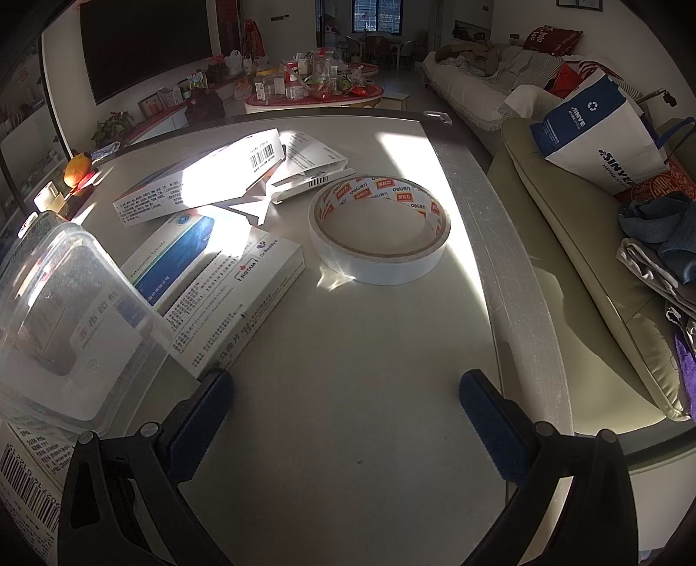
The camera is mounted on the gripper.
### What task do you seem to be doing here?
Perhaps tidying or picking up tabletop items

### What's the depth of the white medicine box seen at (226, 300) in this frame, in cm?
11.2 cm

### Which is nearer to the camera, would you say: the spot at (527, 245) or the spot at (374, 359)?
the spot at (374, 359)

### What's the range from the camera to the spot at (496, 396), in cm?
8.0 cm

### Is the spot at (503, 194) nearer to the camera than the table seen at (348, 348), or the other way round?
the table seen at (348, 348)

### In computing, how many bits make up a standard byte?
Eight bits

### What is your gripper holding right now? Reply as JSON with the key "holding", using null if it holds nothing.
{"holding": null}

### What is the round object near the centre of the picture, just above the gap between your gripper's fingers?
A roll of tape

